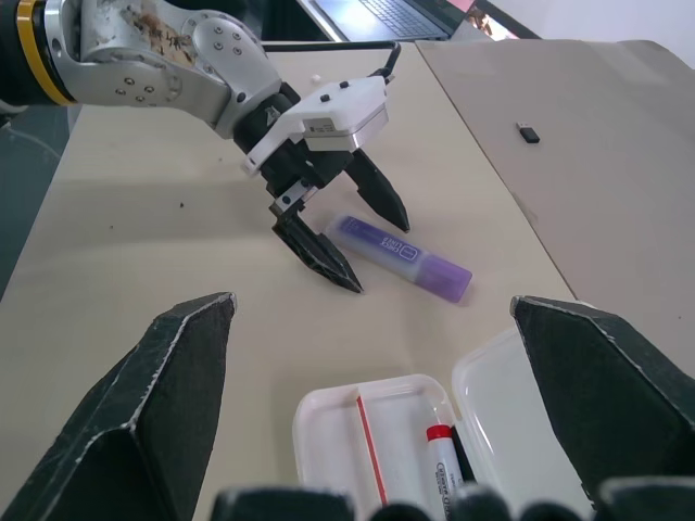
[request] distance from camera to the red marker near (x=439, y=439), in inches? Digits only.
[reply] 8.9
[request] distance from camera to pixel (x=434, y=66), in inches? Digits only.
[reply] 21.7
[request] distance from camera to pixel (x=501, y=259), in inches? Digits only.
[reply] 13.2
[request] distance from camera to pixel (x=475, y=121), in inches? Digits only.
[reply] 18.5
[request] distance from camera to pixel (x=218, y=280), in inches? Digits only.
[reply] 11.7
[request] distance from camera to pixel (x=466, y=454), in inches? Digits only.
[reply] 8.7
